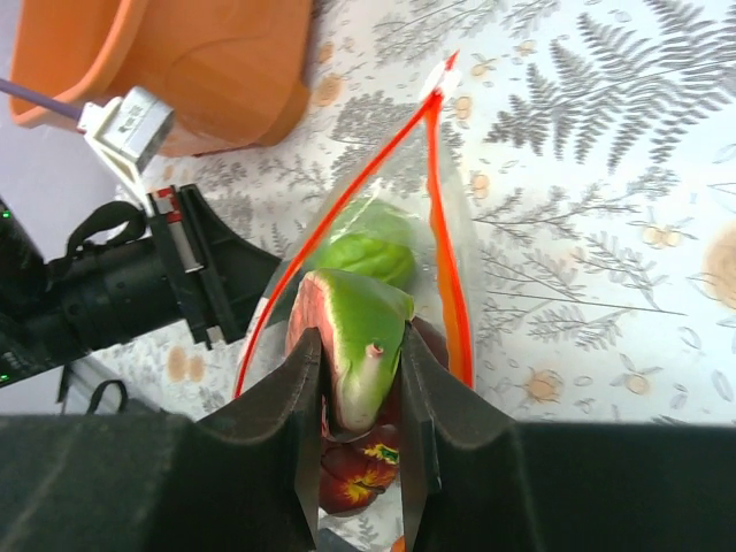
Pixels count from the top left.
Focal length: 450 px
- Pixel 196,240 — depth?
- 26.6 cm
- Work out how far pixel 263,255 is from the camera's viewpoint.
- 29.8 cm
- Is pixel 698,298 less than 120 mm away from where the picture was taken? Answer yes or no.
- no
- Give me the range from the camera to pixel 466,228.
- 29.3 cm
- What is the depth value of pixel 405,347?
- 12.5 cm
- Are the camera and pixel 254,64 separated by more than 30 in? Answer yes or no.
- no
